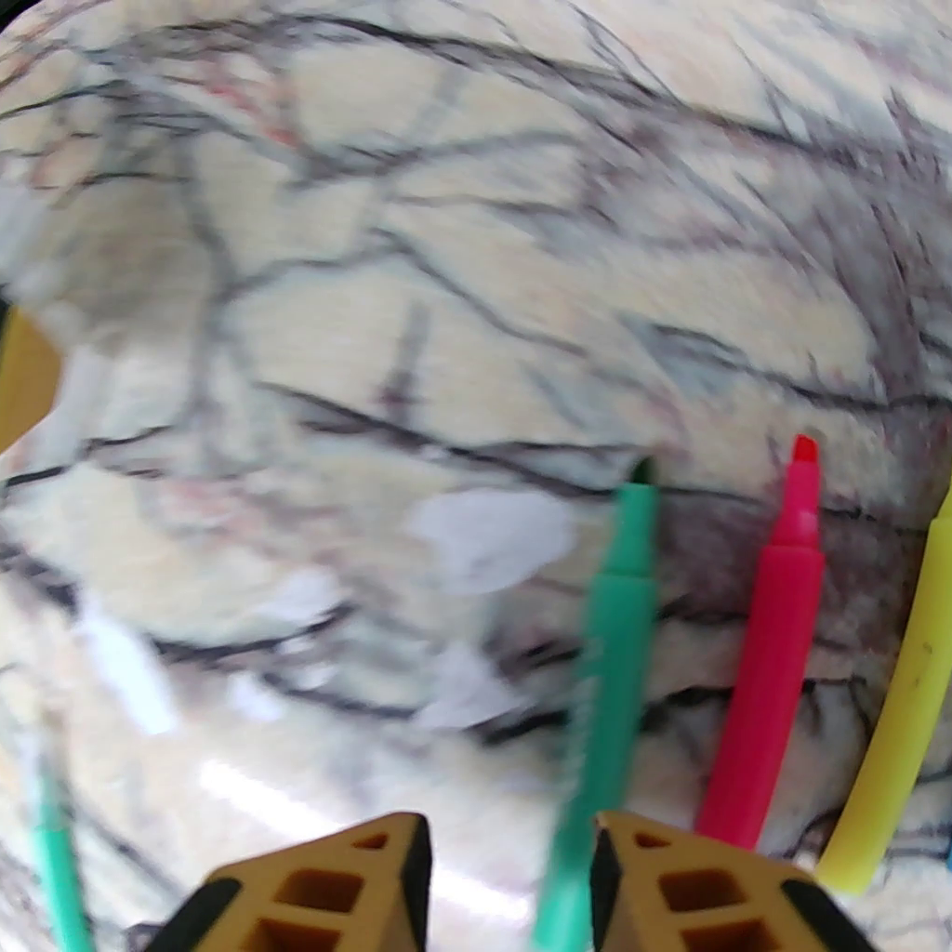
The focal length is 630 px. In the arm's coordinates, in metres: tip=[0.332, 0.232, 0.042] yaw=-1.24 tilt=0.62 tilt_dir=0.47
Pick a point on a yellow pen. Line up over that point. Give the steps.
Yellow pen: pixel (868, 821)
Going straight down, the gripper lands at: (544, 725)
Error right in the picture ≈ 0.077 m
Error up in the picture ≈ -0.028 m
Picture right, in the arm's axes = (cos(yaw), sin(yaw)) = (cos(-1.24), sin(-1.24)) = (0.325, -0.946)
Picture up, in the arm's axes = (-sin(yaw), cos(yaw)) = (0.946, 0.325)
Move = error right × picture right + error up × picture up = 0.077 × (0.325, -0.946) + (-0.028) × (0.946, 0.325) = (-0.001, -0.082) m
Goal = tip + move = (0.332, 0.232) + (-0.001, -0.082) = (0.331, 0.150) m
Length of the move = √((-0.001)² + (-0.082)²) = 0.082 m
Lined up before moving (within 0.02 m)? 0.082 ≥ 0.02, so no
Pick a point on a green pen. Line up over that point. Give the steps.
Green pen: pixel (621, 606)
Going straight down, the gripper lands at: (544, 725)
Error right in the picture ≈ 0.017 m
Error up in the picture ≈ 0.028 m
Picture right, in the arm's axes = (cos(yaw), sin(yaw)) = (cos(-1.24), sin(-1.24)) = (0.325, -0.946)
Picture up, in the arm's axes = (-sin(yaw), cos(yaw)) = (0.946, 0.325)
Move = error right × picture right + error up × picture up = 0.017 × (0.325, -0.946) + 0.028 × (0.946, 0.325) = (0.032, -0.007) m
Goal = tip + move = (0.332, 0.232) + (0.032, -0.007) = (0.364, 0.225) m
Length of the move = √(0.032² + (-0.007)²) = 0.033 m
Lined up before moving (within 0.02 m)? 0.033 ≥ 0.02, so no
